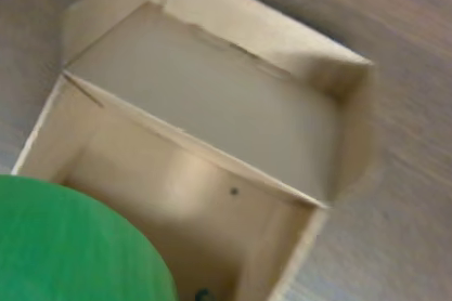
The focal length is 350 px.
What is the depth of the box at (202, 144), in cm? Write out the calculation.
Actual span ≈ 20.0 cm
Opposite edges: (62, 53), (322, 223)
Span in the image = sqrt((322 - 62)^2 + (223 - 53)^2) = 311 px
Distance = focal length * actual span / span in the image = 350 * 20.0 / 311 = 22.5 cm
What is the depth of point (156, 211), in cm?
32.6
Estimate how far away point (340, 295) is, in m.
0.323
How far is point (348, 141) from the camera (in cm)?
25.7
